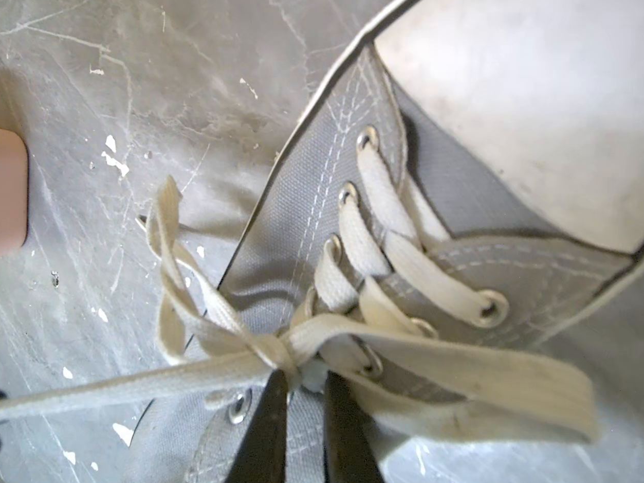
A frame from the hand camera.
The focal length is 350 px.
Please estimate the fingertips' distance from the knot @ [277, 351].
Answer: 0.015 metres
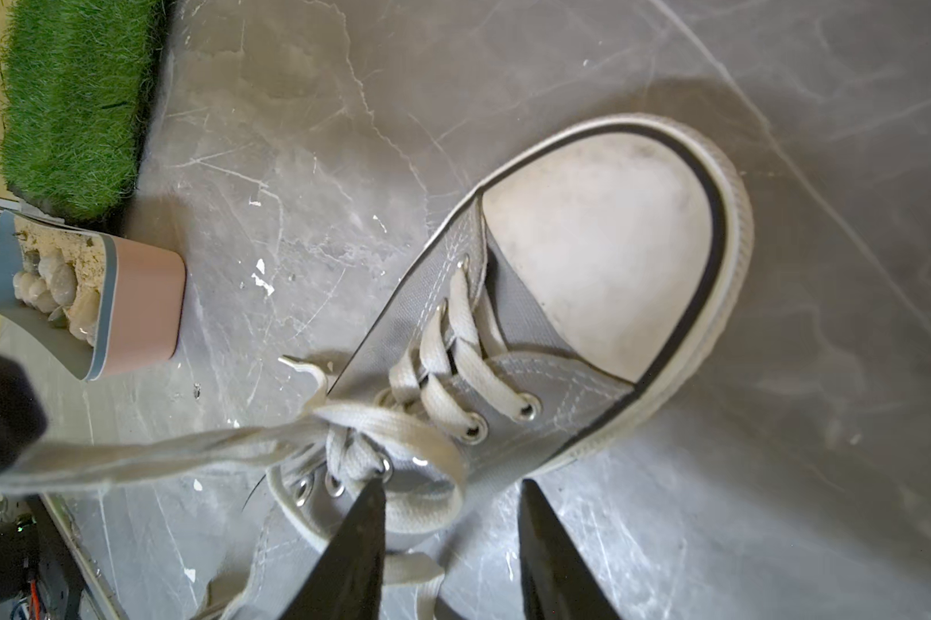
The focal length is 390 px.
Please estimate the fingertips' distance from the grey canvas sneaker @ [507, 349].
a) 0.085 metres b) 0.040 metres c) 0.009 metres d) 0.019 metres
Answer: b
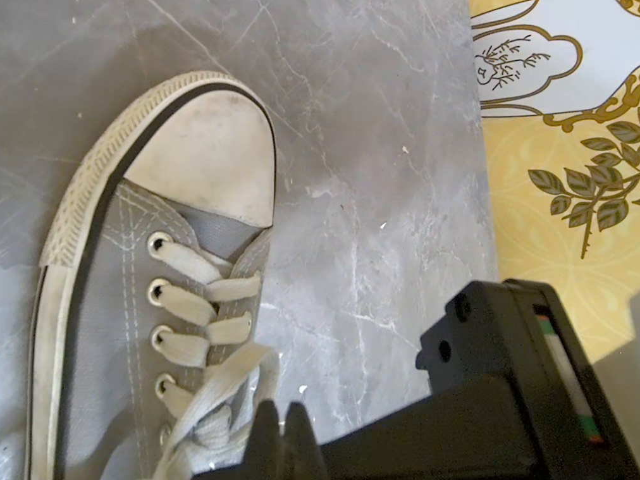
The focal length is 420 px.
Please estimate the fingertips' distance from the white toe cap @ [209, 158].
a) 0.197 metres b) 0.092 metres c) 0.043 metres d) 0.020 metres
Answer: b
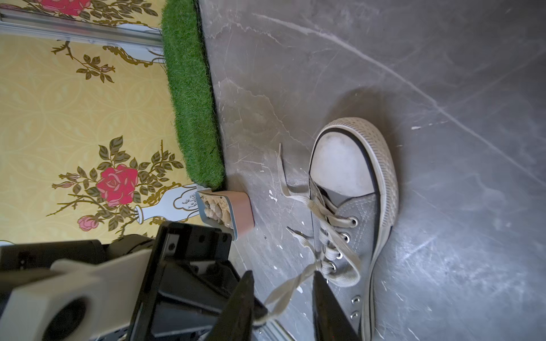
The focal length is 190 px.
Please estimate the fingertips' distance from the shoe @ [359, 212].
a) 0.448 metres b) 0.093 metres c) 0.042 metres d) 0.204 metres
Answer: b
